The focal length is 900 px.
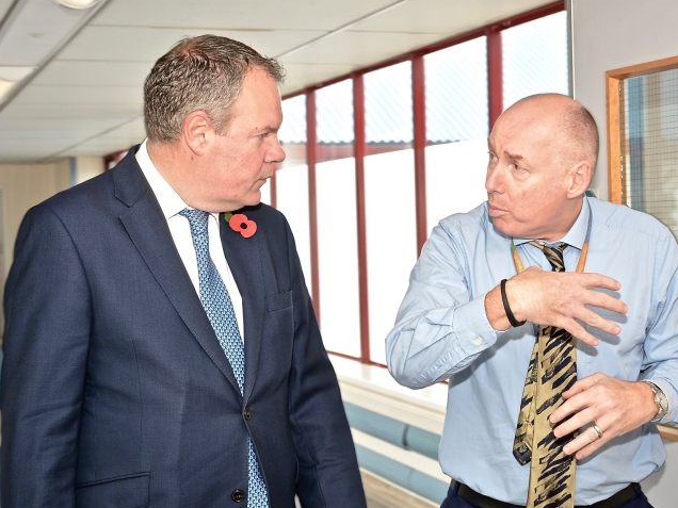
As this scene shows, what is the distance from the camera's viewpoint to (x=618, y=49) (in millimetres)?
2654

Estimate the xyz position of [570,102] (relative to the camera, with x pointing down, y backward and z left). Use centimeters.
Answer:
(-34, -204, -53)

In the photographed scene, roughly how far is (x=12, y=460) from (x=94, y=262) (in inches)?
15.0

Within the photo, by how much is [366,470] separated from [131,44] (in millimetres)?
3116

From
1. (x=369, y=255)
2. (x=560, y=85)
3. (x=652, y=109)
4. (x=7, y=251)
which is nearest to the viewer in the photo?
(x=652, y=109)

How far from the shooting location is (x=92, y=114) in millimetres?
9064

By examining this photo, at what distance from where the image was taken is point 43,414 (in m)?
1.60

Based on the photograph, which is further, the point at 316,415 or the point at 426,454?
the point at 426,454

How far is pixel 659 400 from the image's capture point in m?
1.87

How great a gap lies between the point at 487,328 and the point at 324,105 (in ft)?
20.6

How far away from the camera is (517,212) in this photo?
6.52 ft

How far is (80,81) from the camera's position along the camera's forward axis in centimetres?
689

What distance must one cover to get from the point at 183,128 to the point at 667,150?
1.51 m

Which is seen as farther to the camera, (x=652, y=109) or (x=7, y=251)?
(x=7, y=251)

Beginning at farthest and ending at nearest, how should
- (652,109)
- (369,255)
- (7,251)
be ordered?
(7,251), (369,255), (652,109)

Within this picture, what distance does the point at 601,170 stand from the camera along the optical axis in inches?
109

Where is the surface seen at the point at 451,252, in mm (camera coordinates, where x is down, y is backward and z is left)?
(-2, -2083, -261)

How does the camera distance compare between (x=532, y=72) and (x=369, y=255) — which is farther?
(x=369, y=255)

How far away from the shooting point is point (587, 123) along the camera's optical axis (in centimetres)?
204

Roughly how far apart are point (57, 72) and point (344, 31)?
89.3 inches

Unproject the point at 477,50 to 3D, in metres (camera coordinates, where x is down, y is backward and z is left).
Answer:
(-1.29, -5.68, -0.87)

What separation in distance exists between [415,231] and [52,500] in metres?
5.04

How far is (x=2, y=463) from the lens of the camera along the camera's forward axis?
164 centimetres
